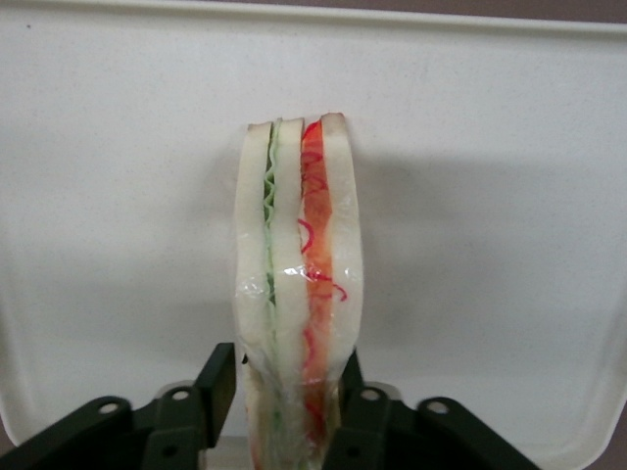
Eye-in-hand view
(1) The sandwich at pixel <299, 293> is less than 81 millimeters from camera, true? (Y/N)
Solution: N
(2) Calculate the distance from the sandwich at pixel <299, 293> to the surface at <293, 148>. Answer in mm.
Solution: approximately 70 millimeters
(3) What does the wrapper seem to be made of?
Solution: Clear plastic film
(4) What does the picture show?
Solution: A gripper's two black fingers are at a plastic-wrapped sandwich with green and orange-red fillings, above a white tray.
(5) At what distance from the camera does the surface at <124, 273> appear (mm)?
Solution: approximately 210 millimeters
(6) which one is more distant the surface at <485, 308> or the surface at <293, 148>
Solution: the surface at <485, 308>
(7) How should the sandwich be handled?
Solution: Grip it gently so the soft bread and filling aren't squashed.
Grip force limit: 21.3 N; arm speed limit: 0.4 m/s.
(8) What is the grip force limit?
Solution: The grip force limit is 21.3 N.
